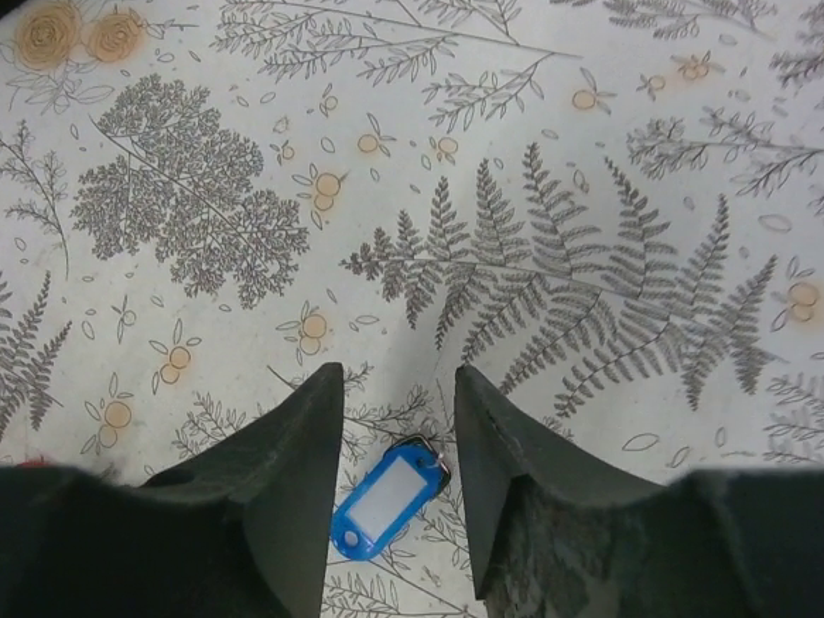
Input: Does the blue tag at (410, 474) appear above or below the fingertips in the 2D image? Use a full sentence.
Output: In the 2D image, the blue tag at (410, 474) is below the fingertips.
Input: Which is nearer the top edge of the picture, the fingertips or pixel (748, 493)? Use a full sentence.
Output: The fingertips are nearer the top of the picture than pixel (748, 493).
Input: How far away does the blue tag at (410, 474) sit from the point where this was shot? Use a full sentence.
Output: The z-distance from the camera to the blue tag at (410, 474) is 20.3 cm.
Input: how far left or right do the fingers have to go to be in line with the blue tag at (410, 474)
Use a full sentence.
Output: The horizontal offset in the image from the tool tip to the blue tag at (410, 474) is 0.4 cm to the right.
